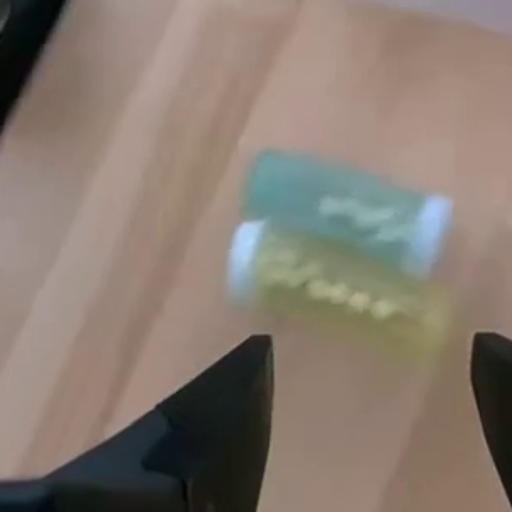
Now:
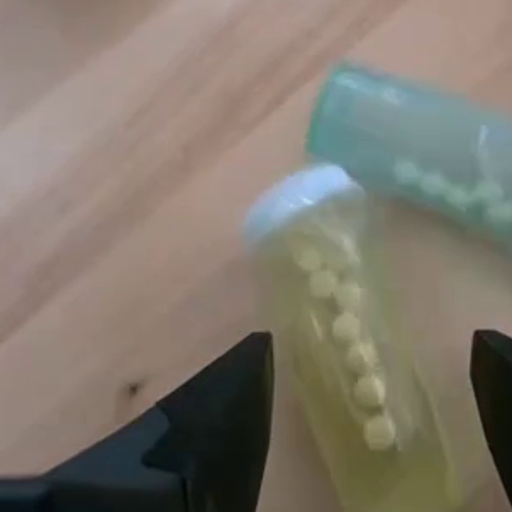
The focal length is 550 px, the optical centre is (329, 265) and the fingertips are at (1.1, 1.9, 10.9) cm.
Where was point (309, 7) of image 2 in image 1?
[219, 84]
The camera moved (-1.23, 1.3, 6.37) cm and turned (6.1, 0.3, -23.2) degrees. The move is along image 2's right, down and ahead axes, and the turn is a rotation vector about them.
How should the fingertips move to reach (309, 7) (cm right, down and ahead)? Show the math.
In image 1: (219, 84)
Lens distortion: small
Corrected for the turn = (219, 84) rotated by (-6.1, -0.3, 23.2) degrees = (286, 117)
Disparity in y = 117 - 7 = 110 px
Pixels from centre = 117 - 265 = -148 px
Depth = (focal length · move down - pixels from centre · move ahead) / disparity = (550 · 1.3 - (-148) · 6.37) / 110 = (715 - (-942.76)) / 110 = 1657.76 / 110 = 15.1 cm
Right of the camera = (x - centre x) · depth / focal length = (309 - 329) · 15.1 / 550 = -0.5 cm
Down from the camera = (y - centre y) · depth / focal length = (7 - 265) · 15.1 / 550 = -7.1 cm
From the fingertips = (right, down, depth) - fingertips = (-0.5, -7.1, 15.1) - (1.1, 1.9, 10.9) = (-1.6, -9.0, 4.2) cm
Would the fingertips close on that exact spot? no
